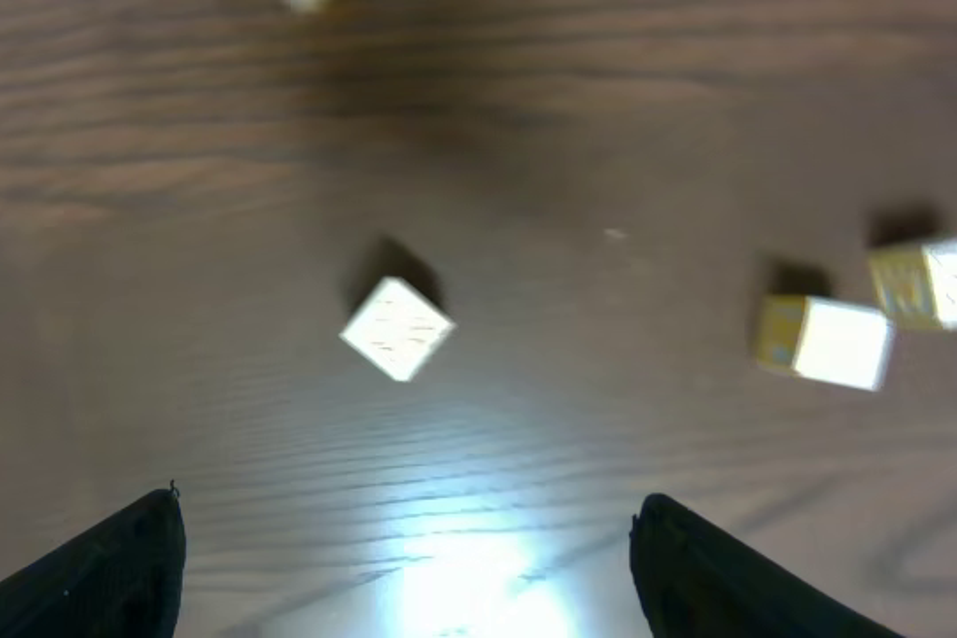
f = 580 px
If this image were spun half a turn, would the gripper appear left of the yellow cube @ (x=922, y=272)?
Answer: no
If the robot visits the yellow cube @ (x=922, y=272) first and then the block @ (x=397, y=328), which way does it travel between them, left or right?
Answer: left
